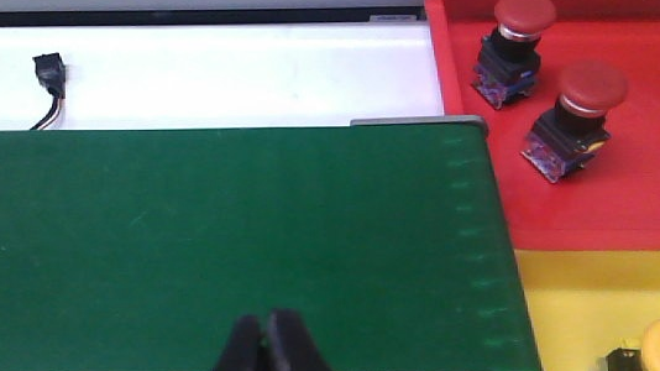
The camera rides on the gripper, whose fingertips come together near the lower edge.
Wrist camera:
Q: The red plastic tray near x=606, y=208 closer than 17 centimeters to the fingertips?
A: No
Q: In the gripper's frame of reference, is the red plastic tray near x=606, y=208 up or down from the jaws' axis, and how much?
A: 7.5 centimeters down
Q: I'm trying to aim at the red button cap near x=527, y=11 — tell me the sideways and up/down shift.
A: 16.3 centimeters to the right / 4.3 centimeters up
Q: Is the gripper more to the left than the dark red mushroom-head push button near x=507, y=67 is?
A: Yes
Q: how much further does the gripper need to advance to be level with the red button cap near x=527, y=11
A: Around 31.0 centimeters
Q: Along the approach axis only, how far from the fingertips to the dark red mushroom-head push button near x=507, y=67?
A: Around 32.5 centimeters
